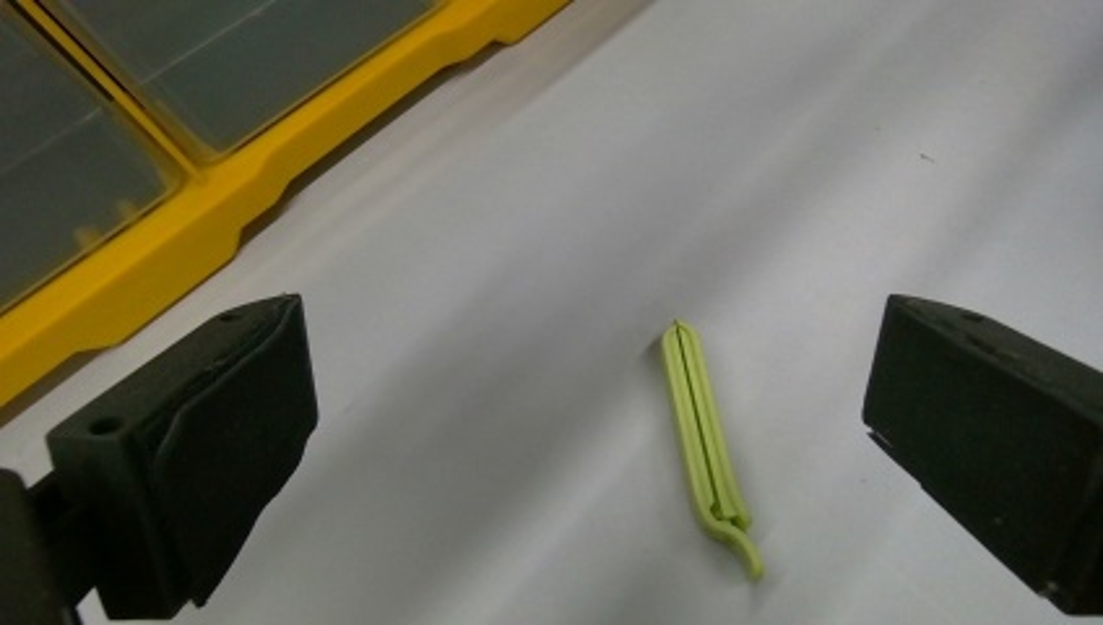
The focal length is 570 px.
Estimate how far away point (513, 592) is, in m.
0.142
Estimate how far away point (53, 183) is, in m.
0.164
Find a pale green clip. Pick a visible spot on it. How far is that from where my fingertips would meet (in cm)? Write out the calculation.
Where the fingertips would meet: pixel (602, 322), depth ≈ 11.2 cm
Pale green clip: pixel (721, 511), depth ≈ 14.1 cm
Forward = object depth − fingertip depth = 14.1 − 11.2 = 2.9 cm
Right of the fingertips ≈ 3.3 cm
Down from the fingertips ≈ 4.8 cm
Straight-line distance = √(forward² + right² + down²) = √(2.9² + 3.3² + 4.8²) = 6.5 cm
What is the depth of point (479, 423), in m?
0.164
